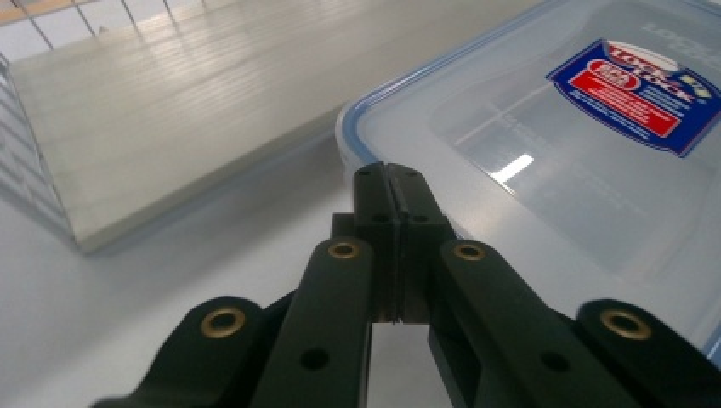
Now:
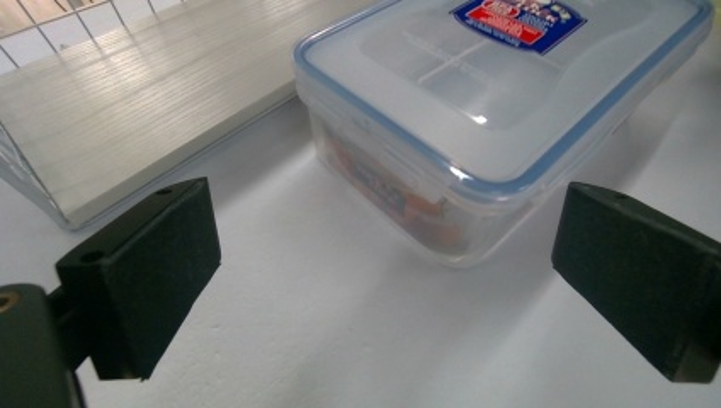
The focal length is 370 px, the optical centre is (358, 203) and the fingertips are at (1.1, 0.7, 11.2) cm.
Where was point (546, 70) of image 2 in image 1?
[692, 184]
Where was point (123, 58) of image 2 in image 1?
[163, 51]
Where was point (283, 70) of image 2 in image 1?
[335, 91]
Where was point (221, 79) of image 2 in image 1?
[268, 89]
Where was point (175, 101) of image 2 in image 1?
[215, 111]
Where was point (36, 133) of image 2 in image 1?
[60, 132]
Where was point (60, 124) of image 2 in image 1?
[87, 124]
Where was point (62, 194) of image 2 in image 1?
[77, 213]
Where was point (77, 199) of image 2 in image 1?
[92, 222]
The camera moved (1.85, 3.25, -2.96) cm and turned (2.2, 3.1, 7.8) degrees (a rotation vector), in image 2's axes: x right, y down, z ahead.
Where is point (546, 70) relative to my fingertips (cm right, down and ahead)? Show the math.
In image 1: (692, 184)
Lens distortion: small
With the camera's turn undone = (692, 184) rotated by (-2.2, -3.1, -7.8) degrees = (652, 157)
Shift in x = 652 − 546 = 106 px
Pixels from centre = 652 − 358 = 294 px
Depth = (focal length × move right − pixels from centre × move ahead) / shift = (370 × 1.85 − 294 × (-2.96)) / 106 = (684.5 − (-870.24)) / 106 = 1554.74 / 106 = 14.7 cm
Right of the camera = (x − centre x) × depth / focal length = (546 − 358) × 14.7 / 370 = 7.5 cm
Down from the camera = (y − centre y) × depth / focal length = (70 − 203) × 14.7 / 370 = -5.3 cm
From the fingertips = (right, down, depth) − fingertips = (7.5, -5.3, 14.7) − (1.1, 0.7, 11.2) = (6.4, -6.0, 3.5) cm
Between the fingers? no
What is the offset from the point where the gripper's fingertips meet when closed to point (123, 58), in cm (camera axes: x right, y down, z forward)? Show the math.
In image 1: (163, 51)
Lens distortion: small
With the camera's turn undone = (163, 51) rotated by (-2.2, -3.1, -7.8) degrees = (121, 92)
Shift in y = 92 − 58 = 34 px
Pixels from centre = 92 − 203 = -111 px
Depth = (focal length × move down − pixels from centre × move ahead) / shift = (370 × 3.25 − (-111) × (-2.96)) / 34 = (1202.5 − 328.56) / 34 = 873.94 / 34 = 25.7 cm
Right of the camera ≈ -16.6 cm
Down from the camera ≈ -10.1 cm
From the fingertips = (right, down, depth) − fingertips = (-16.6, -10.1, 25.7) − (1.1, 0.7, 11.2) = (-17.7, -10.8, 14.5) cm
Between the fingers? no
